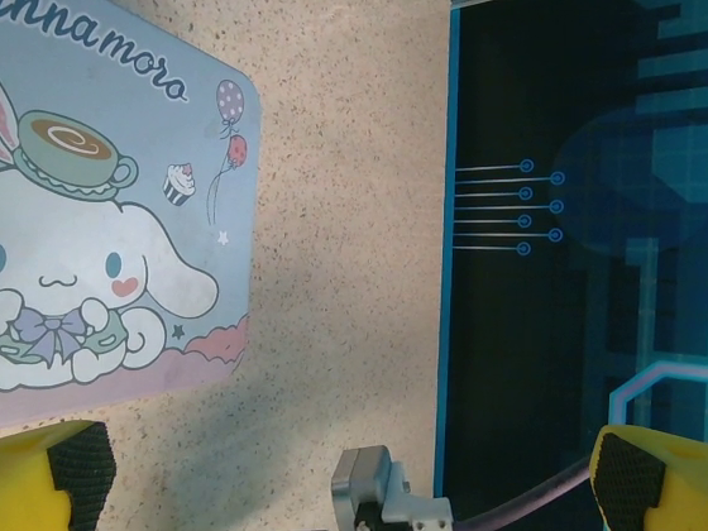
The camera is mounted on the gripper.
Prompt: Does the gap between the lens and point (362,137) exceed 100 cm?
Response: No.

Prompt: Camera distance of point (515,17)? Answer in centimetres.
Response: Approximately 67.0 cm.

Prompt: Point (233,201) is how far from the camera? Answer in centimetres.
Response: Approximately 20.2 cm.

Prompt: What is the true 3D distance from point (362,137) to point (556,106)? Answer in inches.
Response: Approximately 13.2 in.

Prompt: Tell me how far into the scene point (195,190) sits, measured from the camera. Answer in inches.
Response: Approximately 7.2 in.

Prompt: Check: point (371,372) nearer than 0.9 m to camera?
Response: Yes.

